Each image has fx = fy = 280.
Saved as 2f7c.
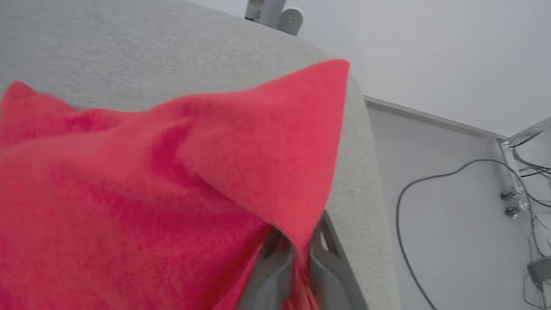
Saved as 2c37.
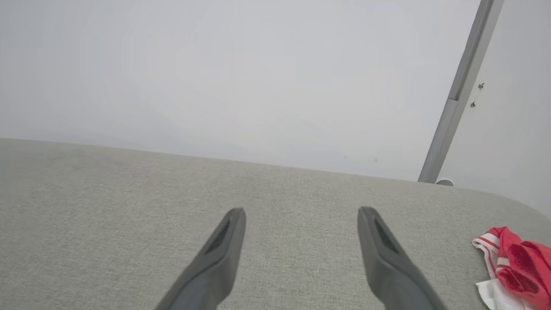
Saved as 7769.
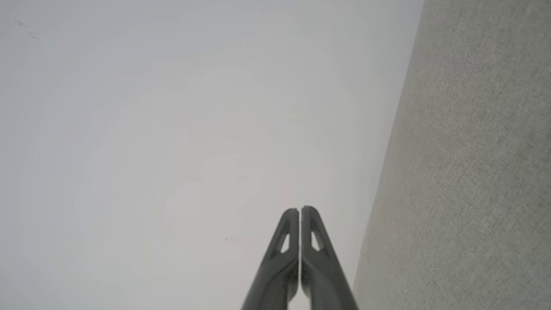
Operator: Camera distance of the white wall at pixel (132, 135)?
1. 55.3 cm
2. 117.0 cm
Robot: 1
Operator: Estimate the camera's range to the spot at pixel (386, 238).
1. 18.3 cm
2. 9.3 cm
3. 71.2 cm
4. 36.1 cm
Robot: 4
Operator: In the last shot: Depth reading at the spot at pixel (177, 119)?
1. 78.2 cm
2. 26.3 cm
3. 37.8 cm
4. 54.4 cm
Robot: 4
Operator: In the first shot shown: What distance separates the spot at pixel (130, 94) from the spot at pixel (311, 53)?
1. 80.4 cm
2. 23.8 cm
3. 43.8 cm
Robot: 2
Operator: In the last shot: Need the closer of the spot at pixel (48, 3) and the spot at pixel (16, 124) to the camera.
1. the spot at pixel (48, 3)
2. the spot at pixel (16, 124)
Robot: 1
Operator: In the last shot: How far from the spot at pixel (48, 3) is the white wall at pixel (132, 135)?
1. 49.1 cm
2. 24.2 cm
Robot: 2
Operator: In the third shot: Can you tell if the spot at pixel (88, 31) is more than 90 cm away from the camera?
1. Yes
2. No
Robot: 2
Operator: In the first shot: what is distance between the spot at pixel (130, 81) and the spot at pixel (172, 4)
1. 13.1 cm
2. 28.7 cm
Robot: 1
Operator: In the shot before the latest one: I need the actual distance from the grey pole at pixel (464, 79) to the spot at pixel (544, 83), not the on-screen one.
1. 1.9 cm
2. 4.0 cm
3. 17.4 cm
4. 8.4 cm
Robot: 3
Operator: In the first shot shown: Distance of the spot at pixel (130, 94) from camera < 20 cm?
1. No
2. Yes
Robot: 1
